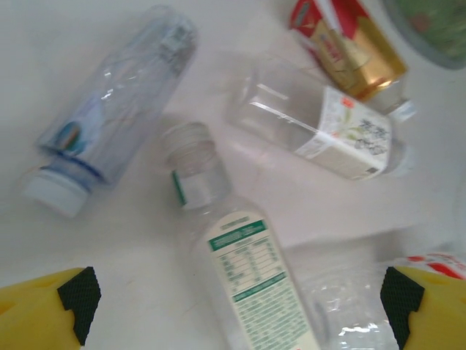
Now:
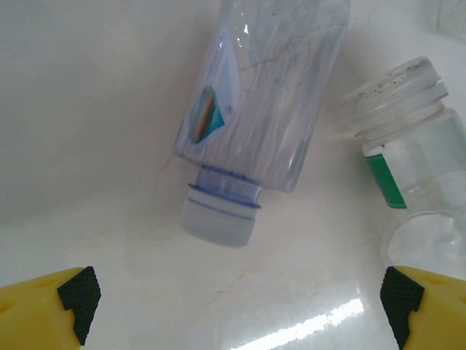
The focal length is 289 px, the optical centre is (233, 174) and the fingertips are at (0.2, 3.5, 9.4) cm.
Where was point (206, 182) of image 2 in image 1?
[57, 165]
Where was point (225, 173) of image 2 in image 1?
[74, 160]
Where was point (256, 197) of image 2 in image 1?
[90, 184]
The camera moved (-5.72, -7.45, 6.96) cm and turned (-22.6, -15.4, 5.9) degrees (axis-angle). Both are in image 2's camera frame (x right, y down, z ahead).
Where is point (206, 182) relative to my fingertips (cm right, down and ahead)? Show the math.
In image 1: (57, 165)
Lens distortion: small
Without the rotation = (57, 165) rotated by (22.6, 15.4, -5.9) degrees = (136, 66)
Shift in y = 66 - 182 = -116 px
Pixels from centre = 66 - 174 = -108 px
Depth = (focal length · move down - pixels from centre · move ahead) / shift = (289 · (-7.45) - (-108) · 6.96) / (-116) = (-2153.05 - (-751.68)) / (-116) = -1401.37 / (-116) = 12.1 cm
Right of the camera = (x - centre x) · depth / focal length = (206 - 233) · 12.1 / 289 = -1.1 cm
Down from the camera = (y - centre y) · depth / focal length = (182 - 174) · 12.1 / 289 = 0.3 cm
Offset = (right, down, depth) - fingertips = (-1.1, 0.3, 12.1) - (0.2, 3.5, 9.4) = (-1.3, -3.2, 2.7) cm
Between the fingers? no
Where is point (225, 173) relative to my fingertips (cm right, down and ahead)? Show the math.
In image 1: (74, 160)
Lens distortion: small
Without the rotation = (74, 160) rotated by (22.6, 15.4, -5.9) degrees = (149, 58)
Shift in y = 58 - 173 = -115 px
Pixels from centre = 58 - 174 = -116 px
Depth = (focal length · move down - pixels from centre · move ahead) / shift = (289 · (-7.45) - (-116) · 6.96) / (-115) = (-2153.05 - (-807.36)) / (-115) = -1345.69 / (-115) = 11.7 cm
Right of the camera = (x - centre x) · depth / focal length = (225 - 233) · 11.7 / 289 = -0.3 cm
Down from the camera = (y - centre y) · depth / focal length = (173 - 174) · 11.7 / 289 = 0.0 cm
Offset = (right, down, depth) - fingertips = (-0.3, 0.0, 11.7) - (0.2, 3.5, 9.4) = (-0.5, -3.5, 2.3) cm
Between the fingers? no
